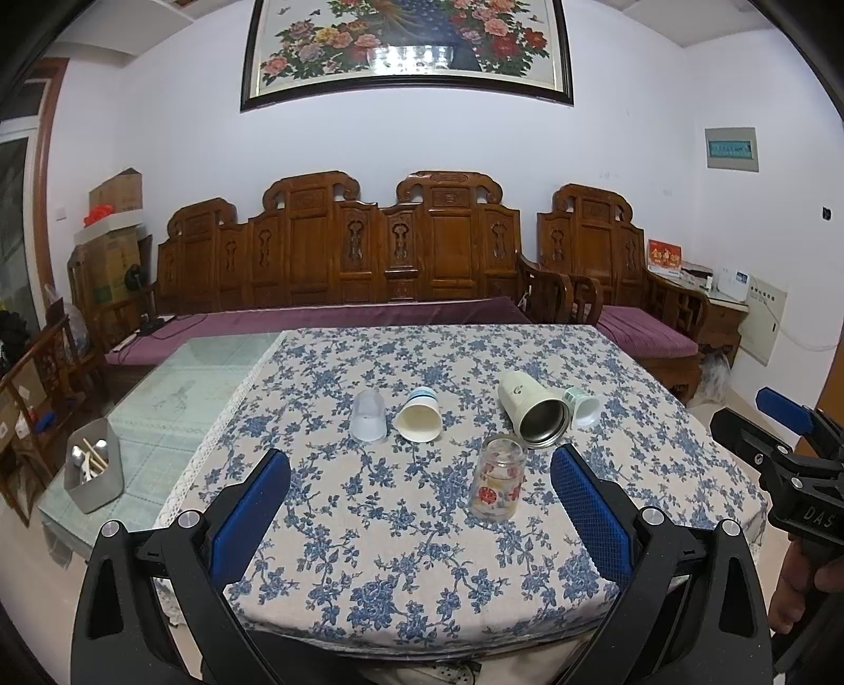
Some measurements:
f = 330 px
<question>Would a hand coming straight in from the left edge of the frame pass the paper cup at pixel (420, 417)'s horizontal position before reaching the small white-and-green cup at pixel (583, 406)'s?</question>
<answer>yes</answer>
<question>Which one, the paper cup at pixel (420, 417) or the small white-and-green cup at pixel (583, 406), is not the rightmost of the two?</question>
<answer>the paper cup</answer>
